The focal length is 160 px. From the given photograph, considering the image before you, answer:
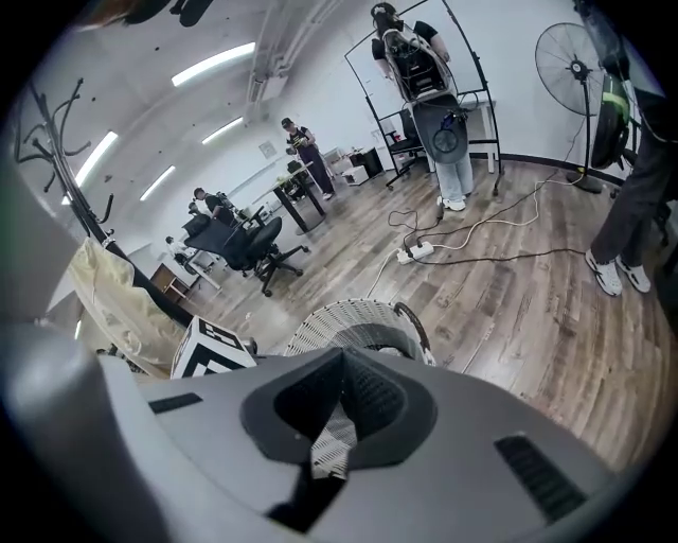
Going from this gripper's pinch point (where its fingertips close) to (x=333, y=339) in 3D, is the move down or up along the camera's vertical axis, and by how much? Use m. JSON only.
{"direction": "down", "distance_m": 0.190}

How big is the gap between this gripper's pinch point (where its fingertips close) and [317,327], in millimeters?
421

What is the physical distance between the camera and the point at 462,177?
99.9cm

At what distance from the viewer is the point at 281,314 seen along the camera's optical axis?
1.228m

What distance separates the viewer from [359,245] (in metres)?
1.351

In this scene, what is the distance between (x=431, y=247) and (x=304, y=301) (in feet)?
3.158

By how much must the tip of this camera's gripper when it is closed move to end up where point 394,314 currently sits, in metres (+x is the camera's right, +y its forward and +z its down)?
(0.135, 0.286, 0.057)

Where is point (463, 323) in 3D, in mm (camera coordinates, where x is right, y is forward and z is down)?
(516, 587, 228)

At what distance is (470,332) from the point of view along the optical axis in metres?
0.549

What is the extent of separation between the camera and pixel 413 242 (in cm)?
106.4

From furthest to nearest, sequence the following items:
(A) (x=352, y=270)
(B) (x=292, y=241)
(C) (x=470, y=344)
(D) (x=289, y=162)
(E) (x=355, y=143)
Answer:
(D) (x=289, y=162), (E) (x=355, y=143), (B) (x=292, y=241), (A) (x=352, y=270), (C) (x=470, y=344)

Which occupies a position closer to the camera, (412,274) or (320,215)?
(412,274)

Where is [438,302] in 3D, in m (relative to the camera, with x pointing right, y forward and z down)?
(0.456, 0.713, 0.153)

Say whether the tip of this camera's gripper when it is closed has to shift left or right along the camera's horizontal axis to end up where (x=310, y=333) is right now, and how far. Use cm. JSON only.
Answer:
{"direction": "left", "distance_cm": 9.8}

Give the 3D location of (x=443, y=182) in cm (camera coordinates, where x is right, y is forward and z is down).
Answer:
(74.0, 100.6, -65.8)

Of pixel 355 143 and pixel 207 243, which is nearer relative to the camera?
pixel 207 243

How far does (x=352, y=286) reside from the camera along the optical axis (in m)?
1.065

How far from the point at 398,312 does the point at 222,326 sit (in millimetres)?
2055

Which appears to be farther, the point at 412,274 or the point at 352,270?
the point at 352,270

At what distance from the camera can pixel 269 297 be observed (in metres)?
1.487

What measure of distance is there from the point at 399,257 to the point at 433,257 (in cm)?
20.9

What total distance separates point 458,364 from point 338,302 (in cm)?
53.4

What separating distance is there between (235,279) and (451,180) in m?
3.099

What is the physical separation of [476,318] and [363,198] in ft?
6.456

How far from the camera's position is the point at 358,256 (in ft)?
4.147

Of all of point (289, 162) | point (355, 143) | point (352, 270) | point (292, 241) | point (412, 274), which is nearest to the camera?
point (412, 274)

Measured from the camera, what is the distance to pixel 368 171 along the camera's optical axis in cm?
265.9
